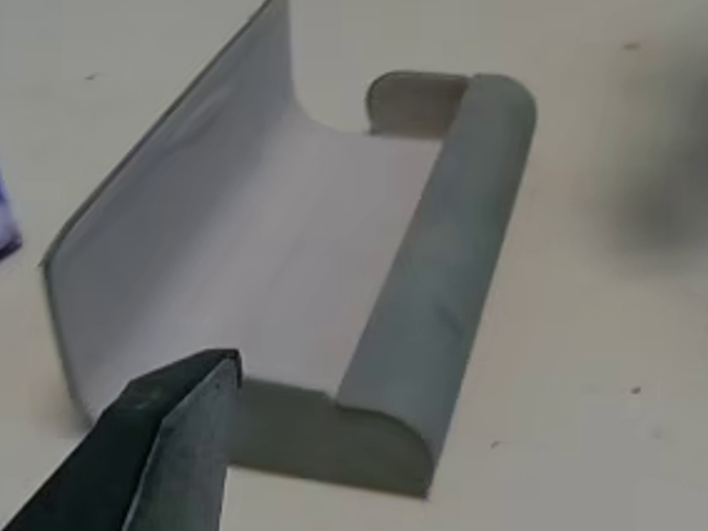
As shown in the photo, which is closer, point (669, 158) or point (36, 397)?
point (36, 397)

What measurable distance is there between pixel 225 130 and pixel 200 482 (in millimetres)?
187

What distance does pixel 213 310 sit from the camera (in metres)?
0.265

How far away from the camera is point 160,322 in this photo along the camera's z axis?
0.829 feet

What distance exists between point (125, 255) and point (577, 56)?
0.210 metres

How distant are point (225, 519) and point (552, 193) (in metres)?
0.147

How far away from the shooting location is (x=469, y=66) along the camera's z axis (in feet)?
1.227

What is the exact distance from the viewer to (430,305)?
22.5 centimetres

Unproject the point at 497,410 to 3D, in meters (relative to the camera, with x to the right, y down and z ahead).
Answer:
(0.034, 0.034, 0.230)

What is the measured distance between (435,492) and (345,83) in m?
0.199

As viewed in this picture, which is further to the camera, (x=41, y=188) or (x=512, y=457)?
(x=41, y=188)

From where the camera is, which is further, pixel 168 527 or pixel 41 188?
pixel 41 188

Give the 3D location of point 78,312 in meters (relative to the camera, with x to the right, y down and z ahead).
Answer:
(-0.060, 0.010, 0.219)

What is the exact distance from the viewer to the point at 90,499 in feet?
0.292

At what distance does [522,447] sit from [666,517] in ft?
0.117

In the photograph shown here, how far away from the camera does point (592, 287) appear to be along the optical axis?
0.262m

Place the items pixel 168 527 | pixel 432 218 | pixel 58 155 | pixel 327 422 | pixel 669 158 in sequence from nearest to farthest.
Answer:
pixel 168 527 < pixel 327 422 < pixel 432 218 < pixel 669 158 < pixel 58 155

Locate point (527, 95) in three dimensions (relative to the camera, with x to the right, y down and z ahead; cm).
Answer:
(5.5, -5.3, 30.7)

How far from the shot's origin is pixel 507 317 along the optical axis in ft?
0.839

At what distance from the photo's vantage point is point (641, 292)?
0.848 ft

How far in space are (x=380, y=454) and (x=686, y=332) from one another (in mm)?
89

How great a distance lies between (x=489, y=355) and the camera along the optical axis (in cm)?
24.5

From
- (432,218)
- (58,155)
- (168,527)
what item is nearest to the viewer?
(168,527)
